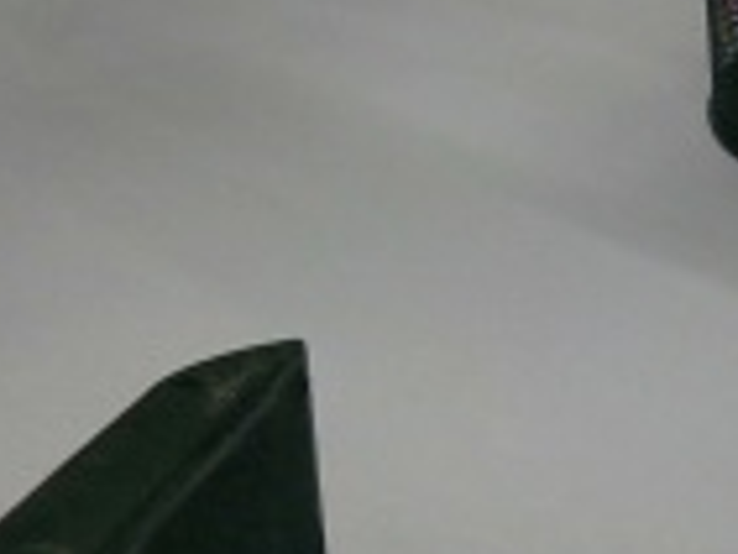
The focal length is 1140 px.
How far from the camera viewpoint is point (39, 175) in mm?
357

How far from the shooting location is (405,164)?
323 mm

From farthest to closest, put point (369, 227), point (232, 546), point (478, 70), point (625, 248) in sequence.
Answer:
1. point (478, 70)
2. point (369, 227)
3. point (625, 248)
4. point (232, 546)

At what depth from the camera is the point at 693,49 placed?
343 millimetres

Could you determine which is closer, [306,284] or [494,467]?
[494,467]

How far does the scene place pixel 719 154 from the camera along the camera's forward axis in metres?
0.294

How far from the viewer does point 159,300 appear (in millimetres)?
296

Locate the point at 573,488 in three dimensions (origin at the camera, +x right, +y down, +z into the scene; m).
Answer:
(0.039, 0.041, 0.215)

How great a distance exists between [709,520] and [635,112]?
15.2cm

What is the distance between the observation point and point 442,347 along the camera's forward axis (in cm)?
25.8

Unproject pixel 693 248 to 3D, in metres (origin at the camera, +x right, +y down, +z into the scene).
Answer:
(0.077, -0.007, 0.265)

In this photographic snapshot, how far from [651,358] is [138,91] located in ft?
0.696

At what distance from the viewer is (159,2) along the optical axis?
0.446 m

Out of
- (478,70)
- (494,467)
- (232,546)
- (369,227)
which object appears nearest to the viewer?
(232,546)

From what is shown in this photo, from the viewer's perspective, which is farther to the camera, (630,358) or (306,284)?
(306,284)

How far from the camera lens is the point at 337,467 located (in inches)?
9.27

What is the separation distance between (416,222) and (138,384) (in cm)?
7.8

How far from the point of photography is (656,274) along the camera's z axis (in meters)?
0.260

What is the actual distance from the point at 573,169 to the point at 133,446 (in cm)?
23.5

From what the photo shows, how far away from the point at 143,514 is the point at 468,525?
5.87 inches

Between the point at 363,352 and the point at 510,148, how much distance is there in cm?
8.7

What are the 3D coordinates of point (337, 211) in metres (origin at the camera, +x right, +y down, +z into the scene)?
(-0.007, -0.017, 0.311)

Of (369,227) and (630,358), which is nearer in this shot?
(630,358)
